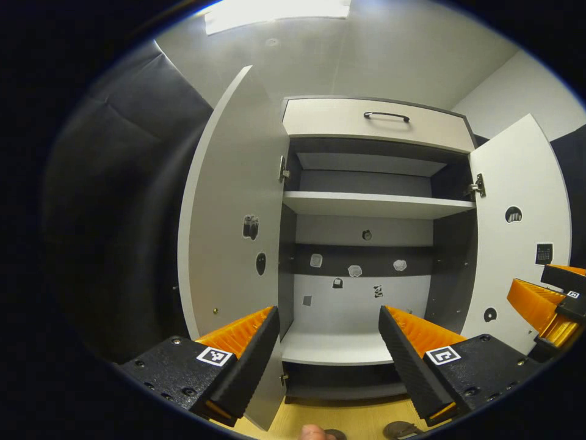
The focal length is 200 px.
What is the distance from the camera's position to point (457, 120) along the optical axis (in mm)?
313

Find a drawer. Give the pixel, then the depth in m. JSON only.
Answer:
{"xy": [374, 122], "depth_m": 0.369}

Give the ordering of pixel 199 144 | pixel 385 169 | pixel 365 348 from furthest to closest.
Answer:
1. pixel 385 169
2. pixel 365 348
3. pixel 199 144

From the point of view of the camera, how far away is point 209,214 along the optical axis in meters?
0.178

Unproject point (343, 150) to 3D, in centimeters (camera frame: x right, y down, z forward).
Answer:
(12.3, -20.1, 45.3)

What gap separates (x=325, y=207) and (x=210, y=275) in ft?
1.222

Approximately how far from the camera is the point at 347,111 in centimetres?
38.5

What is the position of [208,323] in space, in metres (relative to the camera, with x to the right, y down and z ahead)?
(-0.092, 0.116, 0.160)

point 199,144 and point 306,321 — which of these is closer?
point 199,144

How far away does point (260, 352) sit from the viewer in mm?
92

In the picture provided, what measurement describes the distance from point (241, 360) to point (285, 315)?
1.685ft

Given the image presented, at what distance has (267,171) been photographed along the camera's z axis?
32.1 cm

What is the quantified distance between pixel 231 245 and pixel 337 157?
42.6 cm

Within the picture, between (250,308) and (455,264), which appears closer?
(250,308)

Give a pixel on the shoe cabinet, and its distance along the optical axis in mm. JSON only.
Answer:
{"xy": [366, 245], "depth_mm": 607}

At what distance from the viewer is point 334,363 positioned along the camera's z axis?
338mm

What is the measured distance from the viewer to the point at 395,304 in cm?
54.9

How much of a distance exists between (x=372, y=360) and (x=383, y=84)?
207.2 cm

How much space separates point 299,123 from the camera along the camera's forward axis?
407 mm

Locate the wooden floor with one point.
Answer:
(354, 418)
